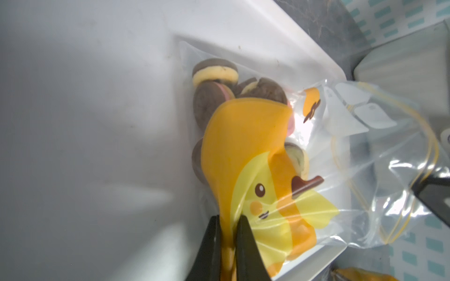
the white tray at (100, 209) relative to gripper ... 0.064 m to the left; 0.022 m up; 0.007 m back
